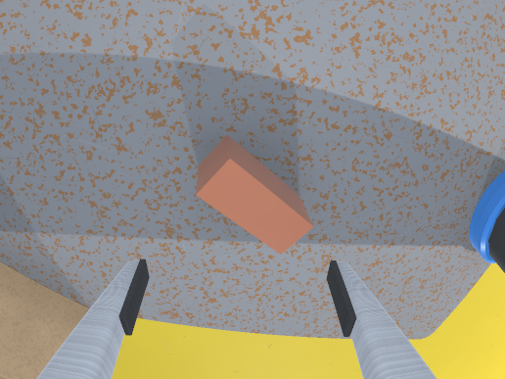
What's the forward offset of the block at pixel (251,196) from the fingertips along the tool axis? [inches]
2.0 inches
Determine whether the box at pixel (2,337) is within 13 inches of the end-effector fingertips. Answer yes or no.
yes
